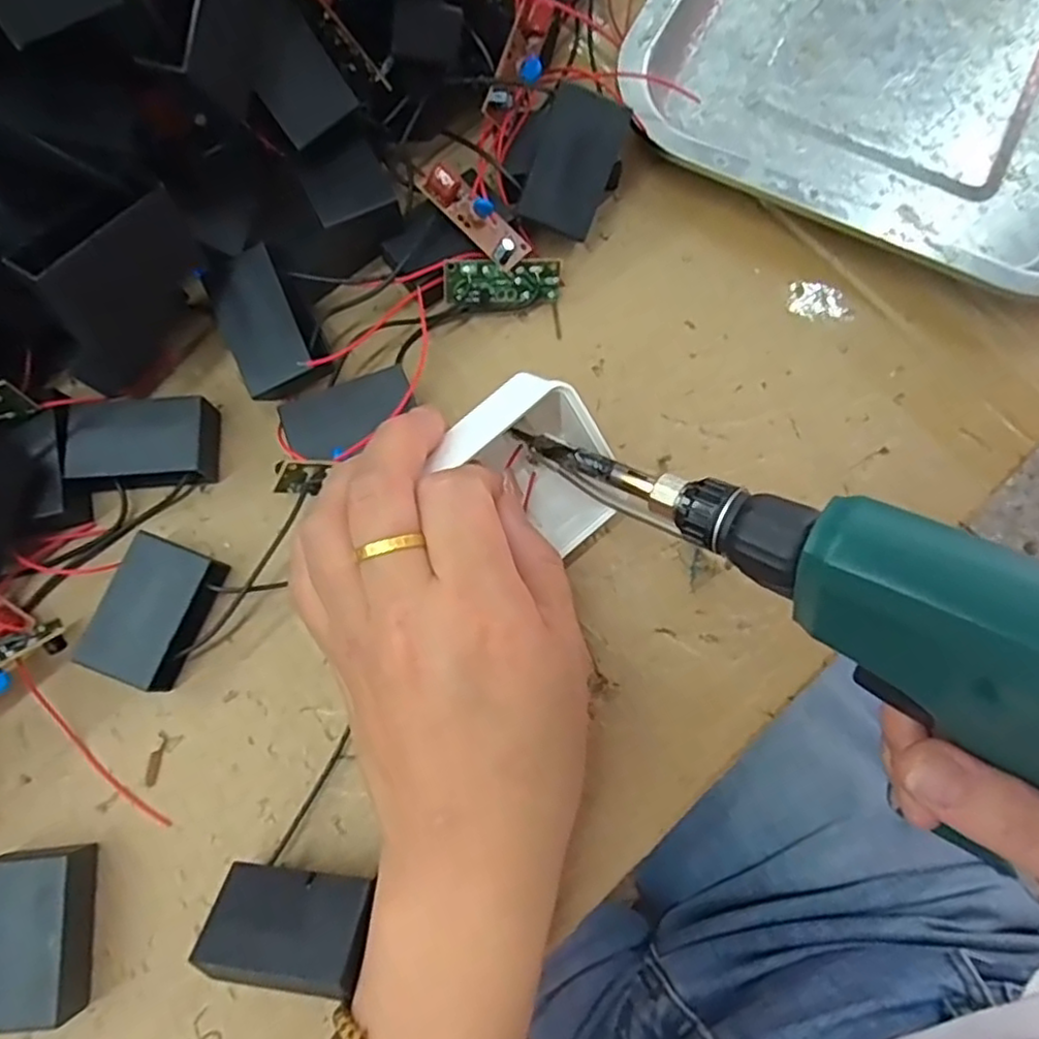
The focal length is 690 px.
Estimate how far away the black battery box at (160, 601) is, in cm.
23.8
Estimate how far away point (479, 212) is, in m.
0.245
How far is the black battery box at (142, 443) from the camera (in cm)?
25.1
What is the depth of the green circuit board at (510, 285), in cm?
26.4
